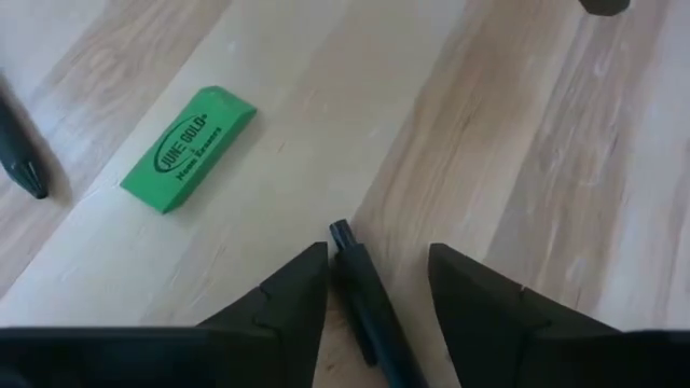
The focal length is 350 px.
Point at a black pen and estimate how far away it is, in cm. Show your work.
Position in the image: (370, 302)
Opposite edges: (348, 319), (388, 301)
Size in pixels = sqrt((388 - 348)^2 + (319 - 301)^2) = 44 px
Actual size: about 1.1 cm
Depth = focal length * actual size / size in pixels = 350 * 1.1 / 44 = 8.8 cm
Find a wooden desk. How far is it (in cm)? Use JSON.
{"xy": [507, 140], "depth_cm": 9.6}
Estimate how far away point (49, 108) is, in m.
0.10
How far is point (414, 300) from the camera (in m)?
0.08
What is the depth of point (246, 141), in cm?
9.8
